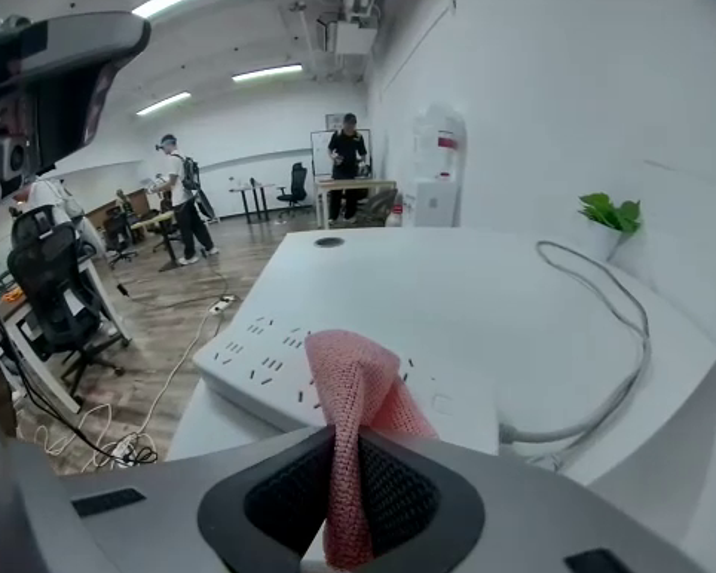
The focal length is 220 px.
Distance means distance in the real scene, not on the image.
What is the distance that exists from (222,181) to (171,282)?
12.417ft

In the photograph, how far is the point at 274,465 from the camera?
0.058 metres

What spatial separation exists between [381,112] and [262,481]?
4.525 m

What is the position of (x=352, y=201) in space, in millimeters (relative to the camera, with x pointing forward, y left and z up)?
(3916, 89, 1515)

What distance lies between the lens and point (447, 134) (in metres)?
1.256

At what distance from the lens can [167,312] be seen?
167.7 centimetres

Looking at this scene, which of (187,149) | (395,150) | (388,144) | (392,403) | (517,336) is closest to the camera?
(392,403)

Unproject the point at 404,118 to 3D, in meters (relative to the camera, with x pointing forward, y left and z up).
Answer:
(2.311, -0.535, 1.959)

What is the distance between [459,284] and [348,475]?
0.305 metres

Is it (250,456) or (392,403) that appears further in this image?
(392,403)

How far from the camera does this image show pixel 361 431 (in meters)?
0.090

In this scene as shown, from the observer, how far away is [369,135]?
170.54 inches

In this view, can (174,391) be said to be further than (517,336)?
Yes

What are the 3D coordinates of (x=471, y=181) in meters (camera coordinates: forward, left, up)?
(1.237, -0.677, 0.642)

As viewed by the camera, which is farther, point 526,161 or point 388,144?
point 388,144

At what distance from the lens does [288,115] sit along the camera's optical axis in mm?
4369

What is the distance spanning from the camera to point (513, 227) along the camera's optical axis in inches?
36.67

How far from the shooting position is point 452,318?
0.819 ft

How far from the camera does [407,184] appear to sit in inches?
60.55

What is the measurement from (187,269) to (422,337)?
3292 mm

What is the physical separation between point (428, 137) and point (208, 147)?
5.547 m

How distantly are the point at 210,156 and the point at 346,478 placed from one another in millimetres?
6499

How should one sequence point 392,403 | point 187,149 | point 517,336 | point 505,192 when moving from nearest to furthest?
point 392,403
point 517,336
point 505,192
point 187,149
